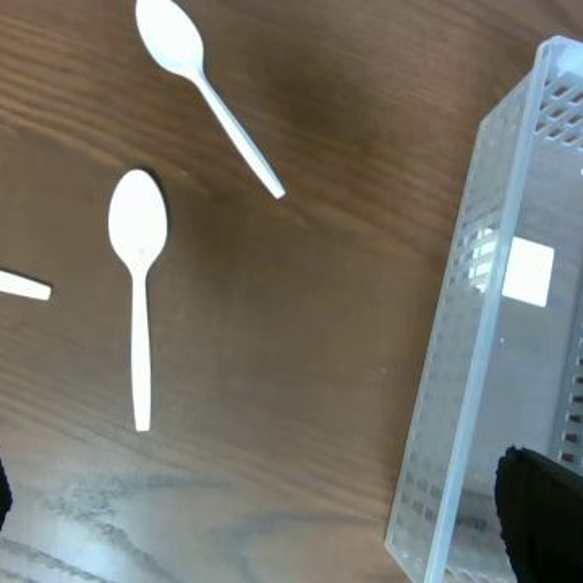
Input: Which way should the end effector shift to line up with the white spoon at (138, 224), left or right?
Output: left
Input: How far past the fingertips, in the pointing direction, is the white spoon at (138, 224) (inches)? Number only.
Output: 10.4
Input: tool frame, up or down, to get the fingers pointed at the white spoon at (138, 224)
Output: down
